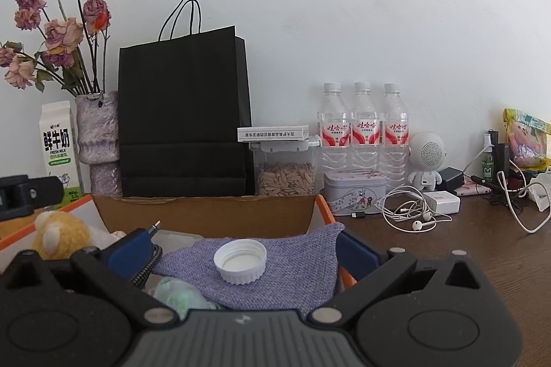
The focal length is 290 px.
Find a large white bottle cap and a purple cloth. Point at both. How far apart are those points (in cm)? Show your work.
Large white bottle cap: pixel (238, 260), depth ≈ 21.5 cm
Purple cloth: pixel (300, 274), depth ≈ 19.8 cm
Offset across the image ≈ 4.6 cm
Depth offset = 21.5 − 19.8 = 1.7 cm
Distance = √(offset across the image² + depth offset²) = √(4.6² + 1.7²) = 4.9 cm
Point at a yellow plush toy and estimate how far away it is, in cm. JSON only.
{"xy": [63, 234], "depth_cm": 20.8}
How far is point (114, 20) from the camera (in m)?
0.603
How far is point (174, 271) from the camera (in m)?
0.207
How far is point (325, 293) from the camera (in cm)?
16.7
